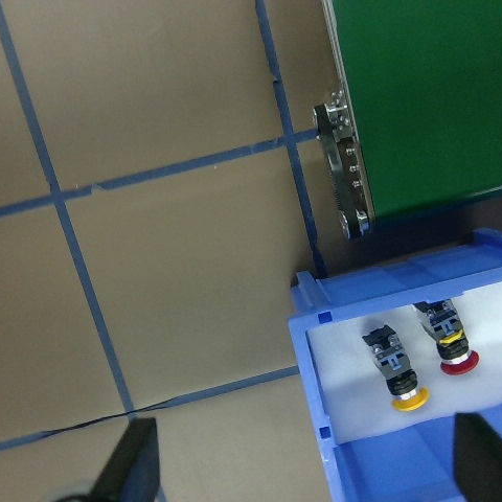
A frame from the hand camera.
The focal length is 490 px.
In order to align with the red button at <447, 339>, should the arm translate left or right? Should be right.
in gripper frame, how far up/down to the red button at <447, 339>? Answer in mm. Shift 60 mm down.
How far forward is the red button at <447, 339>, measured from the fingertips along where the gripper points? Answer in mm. 300 mm.
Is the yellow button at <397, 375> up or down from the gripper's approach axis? You'd move down.
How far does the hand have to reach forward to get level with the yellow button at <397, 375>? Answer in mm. It's 304 mm.
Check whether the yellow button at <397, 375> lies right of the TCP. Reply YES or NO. YES
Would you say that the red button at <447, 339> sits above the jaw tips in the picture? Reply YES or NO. YES.
